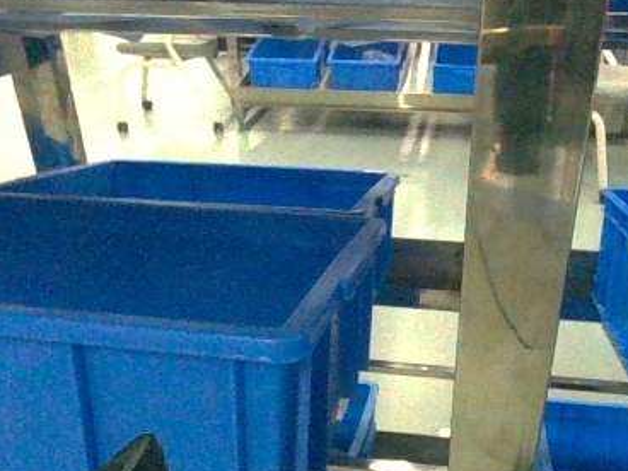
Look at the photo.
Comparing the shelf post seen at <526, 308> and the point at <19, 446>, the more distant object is the point at <19, 446>.
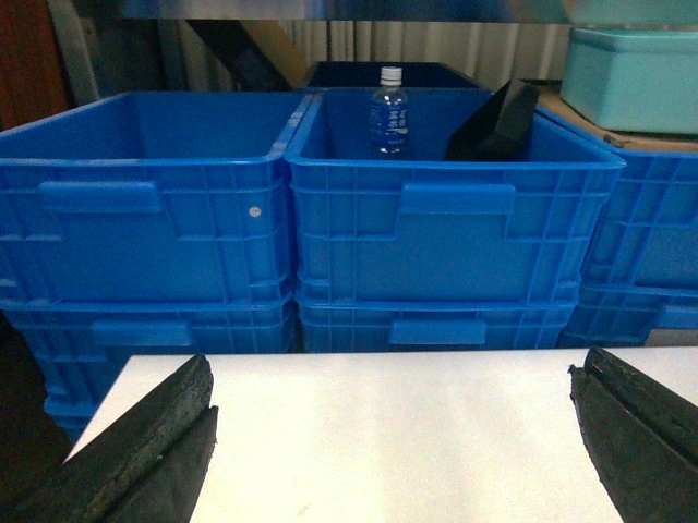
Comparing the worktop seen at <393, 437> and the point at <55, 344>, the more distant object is the point at <55, 344>.
